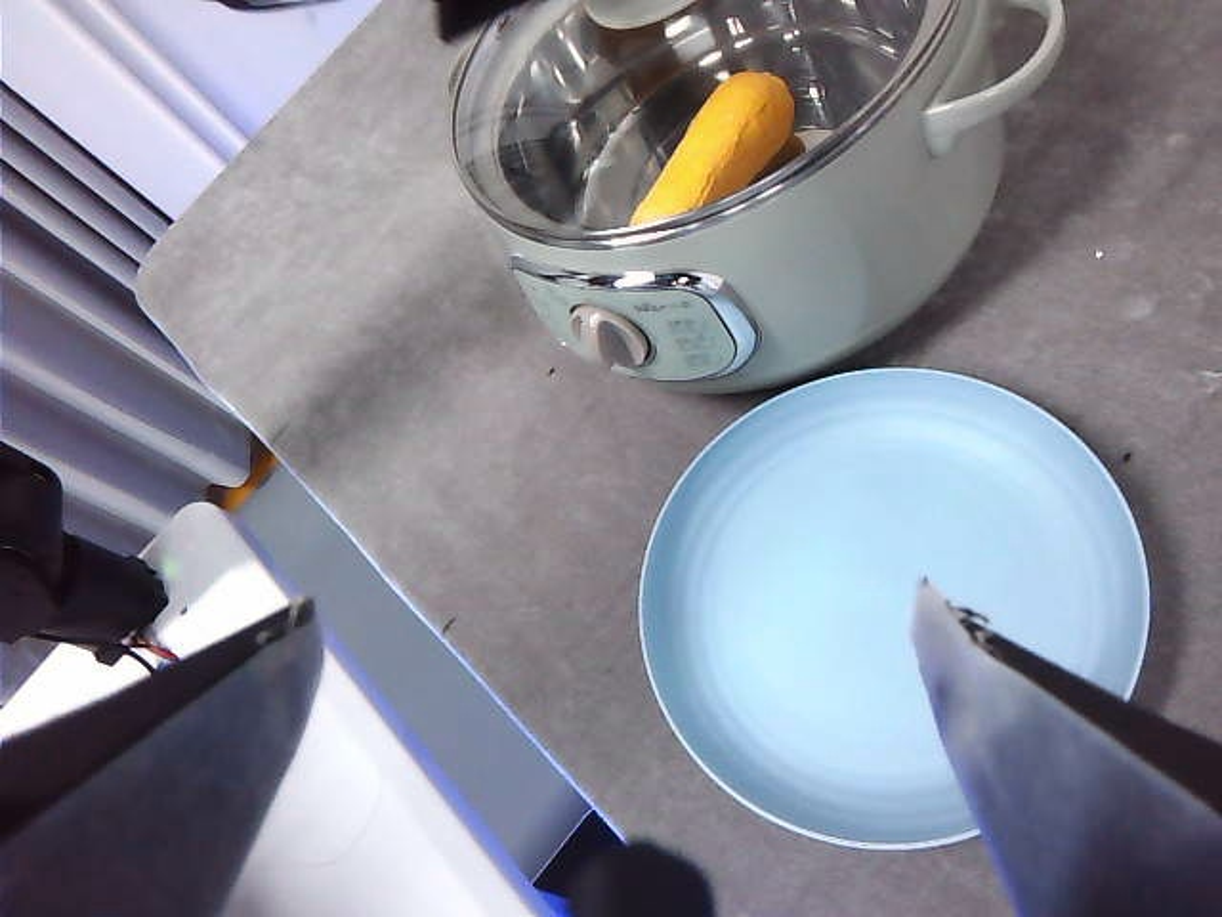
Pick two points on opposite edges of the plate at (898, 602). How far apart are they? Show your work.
Real size ≈ 19.9 cm
Edge pixels: (702, 765), (1072, 432)
Size in the image = √((1072 − 702)² + (765 − 432)²) = 498 px
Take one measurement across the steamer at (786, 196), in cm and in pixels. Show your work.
Real size ≈ 23.6 cm
Edge pixels: (470, 196), (993, 196)
Size in the image = 993 − 470 = 523 px
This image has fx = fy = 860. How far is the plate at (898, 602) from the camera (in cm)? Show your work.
Depth = focal length × real size / size in the image = 860 × 19.9 / 498 = 34.4 cm
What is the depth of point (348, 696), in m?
0.46
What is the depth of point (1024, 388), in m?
0.39
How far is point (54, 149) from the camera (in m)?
1.19
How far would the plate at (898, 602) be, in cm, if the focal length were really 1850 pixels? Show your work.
Depth = focal length × real size / size in the image = 1850 × 19.9 / 498 = 73.9 cm
